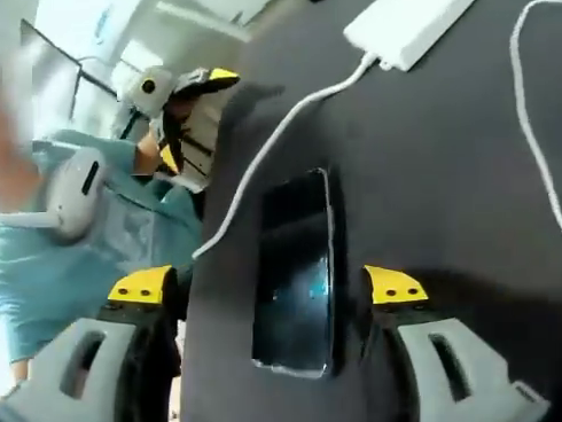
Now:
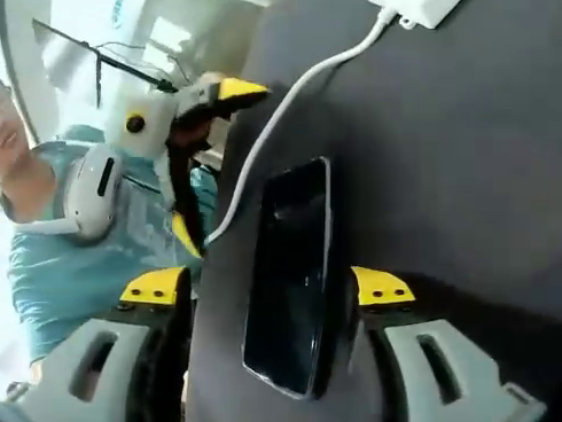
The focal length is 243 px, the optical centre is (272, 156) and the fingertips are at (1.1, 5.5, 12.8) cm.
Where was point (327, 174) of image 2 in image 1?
[325, 182]
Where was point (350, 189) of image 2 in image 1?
[344, 193]
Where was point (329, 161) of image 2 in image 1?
[326, 171]
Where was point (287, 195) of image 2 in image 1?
[289, 199]
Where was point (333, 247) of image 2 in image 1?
[334, 240]
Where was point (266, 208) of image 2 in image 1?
[270, 210]
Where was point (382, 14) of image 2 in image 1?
[365, 57]
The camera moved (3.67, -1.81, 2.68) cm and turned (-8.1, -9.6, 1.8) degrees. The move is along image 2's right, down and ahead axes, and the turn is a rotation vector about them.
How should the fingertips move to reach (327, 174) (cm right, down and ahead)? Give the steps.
Same point in image 1: (325, 182)
Lens distortion: small
Without the rotation = (325, 182) rotated by (8.1, 9.6, -1.8) degrees = (370, 146)
Shift in x = 370 - 327 = 43 px
Pixels from centre = 370 - 272 = 98 px
Depth = (focal length * move right - pixels from centre * move ahead) / shift = (243 * 3.67 - 98 * 2.68) / 43 = (891.81 - 262.64) / 43 = 629.17 / 43 = 14.6 cm
Right of the camera = (x - centre x) * depth / focal length = (327 - 272) * 14.6 / 243 = 3.3 cm
Down from the camera = (y - centre y) * depth / focal length = (174 - 156) * 14.6 / 243 = 1.1 cm
Offset = (right, down, depth) - fingertips = (3.3, 1.1, 14.6) - (1.1, 5.5, 12.8) = (2.2, -4.4, 1.8) cm
Between the fingers? no
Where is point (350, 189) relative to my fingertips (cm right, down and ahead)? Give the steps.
Same point in image 1: (344, 193)
Lens distortion: small
Without the rotation = (344, 193) rotated by (8.1, 9.6, -1.8) degrees = (391, 157)
Shift in x = 391 - 350 = 41 px
Pixels from centre = 391 - 272 = 119 px
Depth = (focal length * move right - pixels from centre * move ahead) / shift = (243 * 3.67 - 119 * 2.68) / 41 = (891.81 - 318.92) / 41 = 572.89 / 41 = 14.0 cm
Right of the camera: about 4.7 cm
Down from the camera: about 2.0 cm
Offset = (right, down, depth) - fingertips = (4.7, 2.0, 14.0) - (1.1, 5.5, 12.8) = (3.6, -3.5, 1.2) cm
Between the fingers? no
